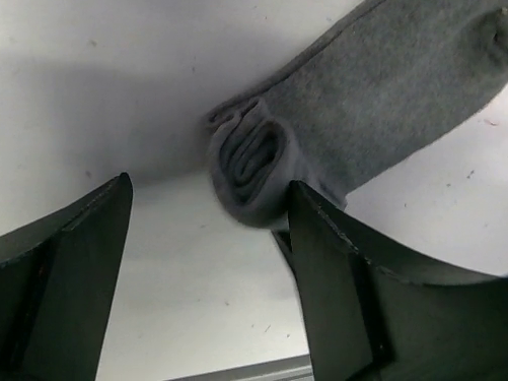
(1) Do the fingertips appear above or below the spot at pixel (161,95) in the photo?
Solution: The fingertips appear below the spot at pixel (161,95) in the photo.
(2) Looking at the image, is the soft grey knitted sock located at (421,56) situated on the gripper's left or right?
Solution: Right, no doubt.
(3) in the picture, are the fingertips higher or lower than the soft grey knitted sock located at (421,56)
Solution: In the picture, the fingertips appear lower than the soft grey knitted sock located at (421,56).
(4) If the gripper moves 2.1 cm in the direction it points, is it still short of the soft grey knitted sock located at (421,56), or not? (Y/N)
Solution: Y
